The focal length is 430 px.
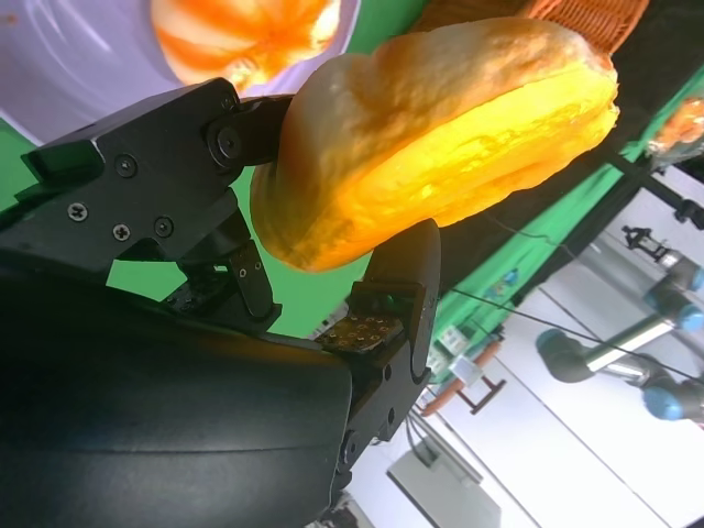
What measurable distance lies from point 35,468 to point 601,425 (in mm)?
1966

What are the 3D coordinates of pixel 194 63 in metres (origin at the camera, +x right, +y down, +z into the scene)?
(-0.078, -0.095, 0.202)

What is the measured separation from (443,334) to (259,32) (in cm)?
80.4

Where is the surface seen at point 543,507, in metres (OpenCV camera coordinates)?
(0.713, 0.937, 1.614)

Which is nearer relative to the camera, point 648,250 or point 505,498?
point 648,250

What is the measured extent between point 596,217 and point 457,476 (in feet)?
2.77

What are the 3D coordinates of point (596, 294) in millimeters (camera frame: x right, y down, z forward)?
(963, 127, 1707)

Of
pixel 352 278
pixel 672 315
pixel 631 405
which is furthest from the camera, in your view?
pixel 631 405

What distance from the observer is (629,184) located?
1109mm

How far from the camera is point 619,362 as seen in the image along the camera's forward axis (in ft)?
4.67

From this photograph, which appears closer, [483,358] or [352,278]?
[352,278]

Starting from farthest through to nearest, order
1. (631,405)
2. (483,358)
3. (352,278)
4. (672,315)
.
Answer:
1. (631,405)
2. (672,315)
3. (483,358)
4. (352,278)

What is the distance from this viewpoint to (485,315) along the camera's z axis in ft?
3.63

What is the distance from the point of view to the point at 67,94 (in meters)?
0.20

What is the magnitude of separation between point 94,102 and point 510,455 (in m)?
1.84

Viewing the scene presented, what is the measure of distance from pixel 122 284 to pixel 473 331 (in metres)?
1.00

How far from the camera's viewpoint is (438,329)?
2.943 ft

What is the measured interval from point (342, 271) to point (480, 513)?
40.28 inches

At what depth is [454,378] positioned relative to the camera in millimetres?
931

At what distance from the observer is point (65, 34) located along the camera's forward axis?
182 mm

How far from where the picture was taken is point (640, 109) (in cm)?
81.7

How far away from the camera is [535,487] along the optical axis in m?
1.63
